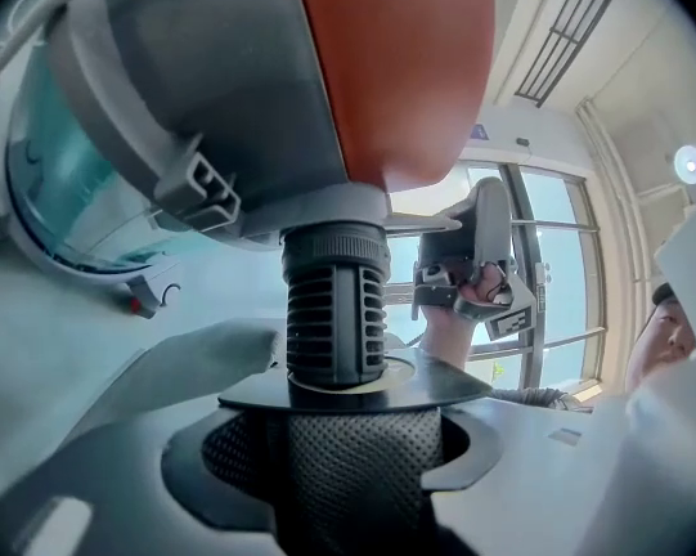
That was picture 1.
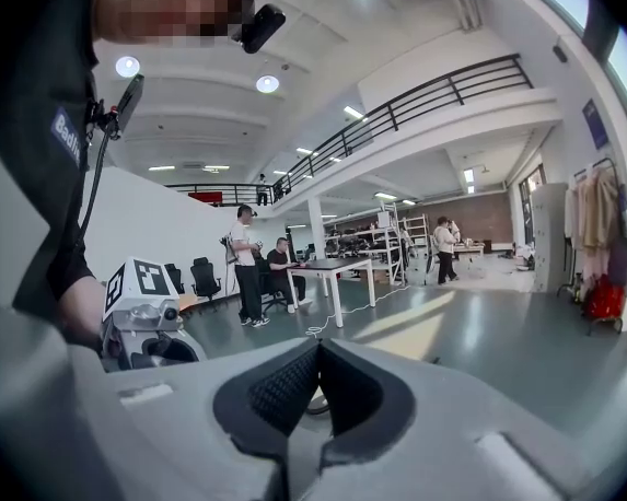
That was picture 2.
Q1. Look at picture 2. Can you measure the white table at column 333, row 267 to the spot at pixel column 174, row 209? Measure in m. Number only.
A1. 3.72

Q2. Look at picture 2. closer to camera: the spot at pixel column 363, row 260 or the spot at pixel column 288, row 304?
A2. spot at pixel column 363, row 260

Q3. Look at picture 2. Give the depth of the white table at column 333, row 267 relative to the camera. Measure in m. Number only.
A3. 1.88

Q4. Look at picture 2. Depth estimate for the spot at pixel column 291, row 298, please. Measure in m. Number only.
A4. 2.60

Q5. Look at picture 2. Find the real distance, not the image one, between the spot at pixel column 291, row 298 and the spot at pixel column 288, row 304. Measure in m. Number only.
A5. 0.12

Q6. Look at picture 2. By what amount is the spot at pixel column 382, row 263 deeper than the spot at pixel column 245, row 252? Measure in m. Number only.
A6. 1.43

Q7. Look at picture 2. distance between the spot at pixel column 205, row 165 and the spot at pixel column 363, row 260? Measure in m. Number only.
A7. 7.86

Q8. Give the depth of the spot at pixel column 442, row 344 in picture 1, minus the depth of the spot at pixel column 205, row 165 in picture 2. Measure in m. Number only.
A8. -5.95

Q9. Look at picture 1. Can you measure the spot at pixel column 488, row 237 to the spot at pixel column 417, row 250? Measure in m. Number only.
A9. 2.24

